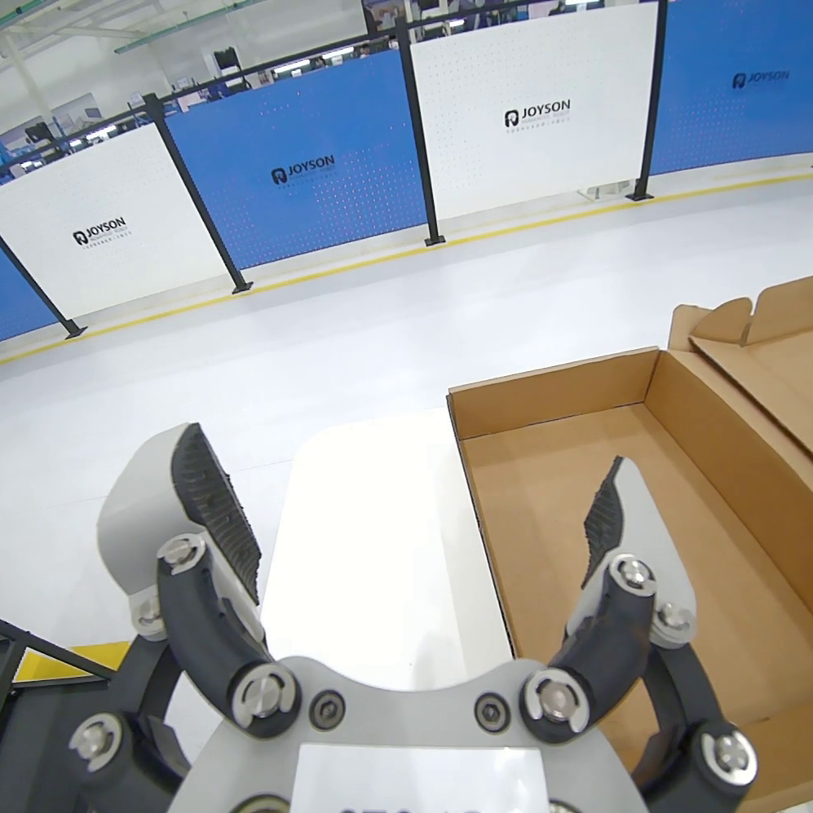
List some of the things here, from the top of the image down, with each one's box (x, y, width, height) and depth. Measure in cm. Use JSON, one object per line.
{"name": "white partition panel", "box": [413, 3, 244, 215], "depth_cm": 220.8}
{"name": "blue partition panel", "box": [167, 51, 259, 218], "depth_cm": 224.8}

